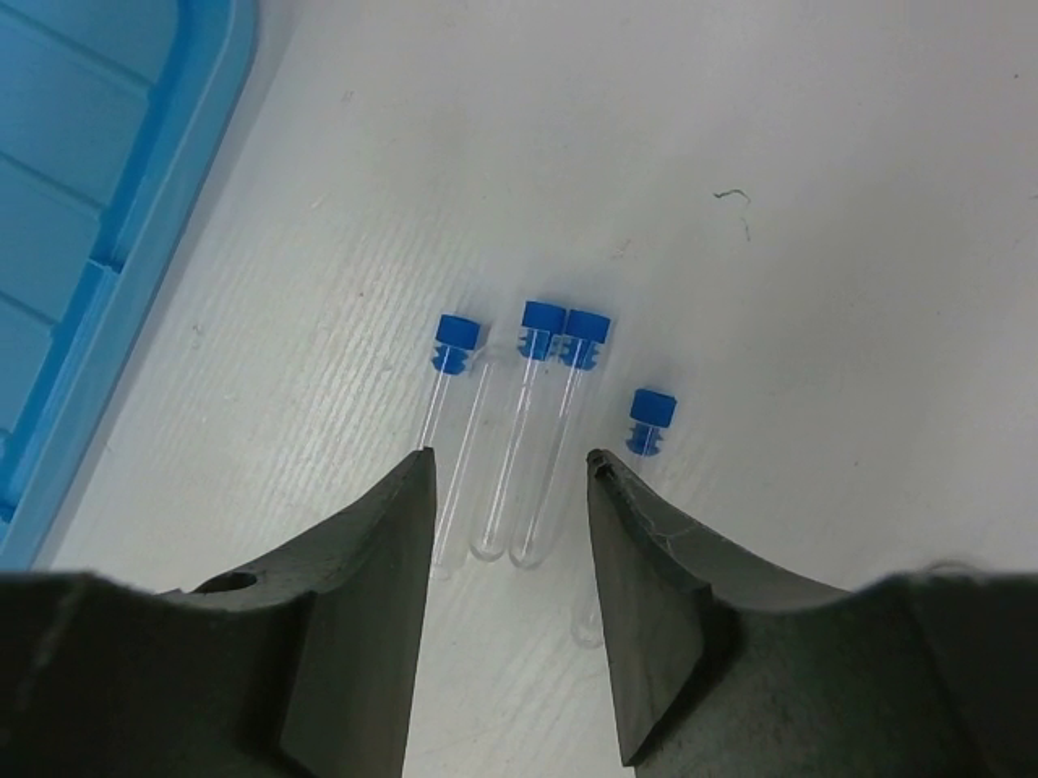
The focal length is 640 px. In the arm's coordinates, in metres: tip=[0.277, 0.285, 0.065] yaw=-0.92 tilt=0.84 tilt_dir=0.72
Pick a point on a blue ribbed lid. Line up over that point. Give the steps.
Blue ribbed lid: pixel (586, 324)
Going straight down, the gripper lands at: (525, 435)
Offset right in the image ~ 0.019 m
Offset up in the image ~ 0.035 m
Image right, in the arm's axes = (cos(yaw), sin(yaw)) = (cos(-0.92), sin(-0.92)) = (0.606, -0.796)
Image up, in the arm's axes = (-sin(yaw), cos(yaw)) = (0.796, 0.606)
Move = offset right * image right + offset up * image up = 0.019 * (0.606, -0.796) + 0.035 * (0.796, 0.606) = (0.039, 0.006) m
New position = tip + move = (0.277, 0.285) + (0.039, 0.006) = (0.316, 0.291) m
Distance to move = sqrt(0.039**2 + 0.006**2) = 0.039 m
Lined up before the move (within 0.02 m)? 0.039 >= 0.02, so no
